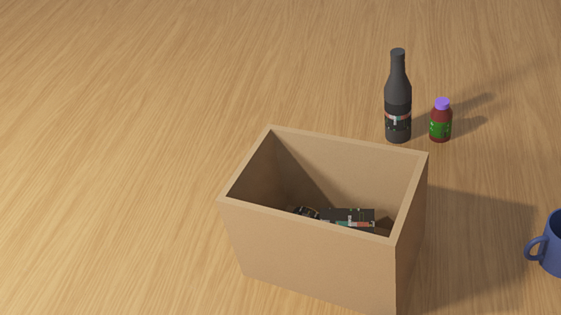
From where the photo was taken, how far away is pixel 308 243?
80.6cm

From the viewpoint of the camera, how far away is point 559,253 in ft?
2.759

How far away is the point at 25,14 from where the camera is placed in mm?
2077

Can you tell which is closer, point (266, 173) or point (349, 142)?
point (349, 142)

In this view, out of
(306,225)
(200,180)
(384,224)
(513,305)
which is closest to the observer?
(306,225)

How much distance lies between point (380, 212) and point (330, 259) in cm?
20.9

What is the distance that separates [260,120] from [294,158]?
37.2 cm

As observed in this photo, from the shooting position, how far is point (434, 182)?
3.537ft

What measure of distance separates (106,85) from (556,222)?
1.275 metres

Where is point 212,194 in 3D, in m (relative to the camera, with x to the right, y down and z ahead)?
(-0.155, 0.083, 1.160)

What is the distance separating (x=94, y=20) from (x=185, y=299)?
1.348 metres

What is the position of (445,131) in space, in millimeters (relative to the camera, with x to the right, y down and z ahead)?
(368, -58, 1136)

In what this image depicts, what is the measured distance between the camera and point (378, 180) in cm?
92.0

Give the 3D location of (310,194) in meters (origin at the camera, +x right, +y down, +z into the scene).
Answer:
(0.062, 0.074, 1.033)

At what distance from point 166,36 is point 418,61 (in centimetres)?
85.3

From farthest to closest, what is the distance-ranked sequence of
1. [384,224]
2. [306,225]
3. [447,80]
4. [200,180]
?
[447,80] → [200,180] → [384,224] → [306,225]

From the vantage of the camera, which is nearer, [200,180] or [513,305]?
[513,305]

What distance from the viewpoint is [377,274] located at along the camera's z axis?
783 mm

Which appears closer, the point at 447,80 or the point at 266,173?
the point at 266,173

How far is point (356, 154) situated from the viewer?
2.944ft

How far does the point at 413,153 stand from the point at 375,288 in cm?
22.8

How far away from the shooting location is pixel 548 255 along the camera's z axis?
2.847 ft

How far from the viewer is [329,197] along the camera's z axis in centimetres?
101.5
